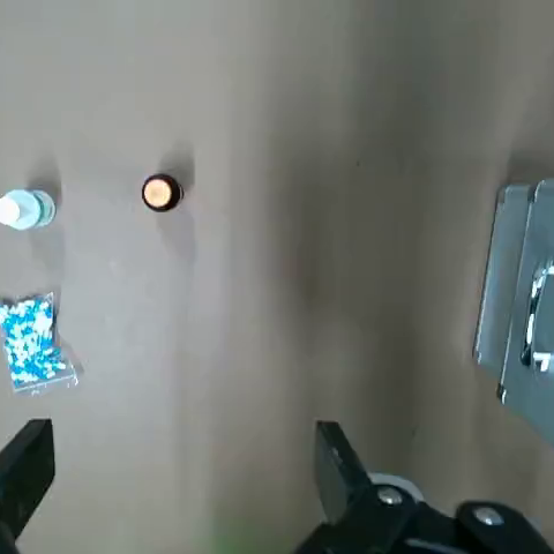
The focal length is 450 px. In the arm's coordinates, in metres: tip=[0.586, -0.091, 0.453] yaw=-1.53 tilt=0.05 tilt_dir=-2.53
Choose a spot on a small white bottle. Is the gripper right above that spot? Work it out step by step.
Small white bottle: pixel (22, 210)
Spot straight below the gripper: (201, 263)
Gap right in the picture ~ -0.201 m
Gap up in the picture ~ 0.074 m
Picture right, in the arm's axes = (cos(yaw), sin(yaw)) = (cos(-1.53), sin(-1.53)) = (0.041, -0.999)
Picture up, in the arm's axes = (-sin(yaw), cos(yaw)) = (0.999, 0.041)
Move = gap right * picture right + gap up * picture up = -0.201 * (0.041, -0.999) + 0.074 * (0.999, 0.041) = (0.066, 0.204) m
Target = tip + move = (0.586, -0.091) + (0.066, 0.204) = (0.652, 0.113) m
Length of the move = sqrt(0.066**2 + 0.204**2) = 0.214 m
Lined up (within 0.02 m)? 0.214 >= 0.02, so no
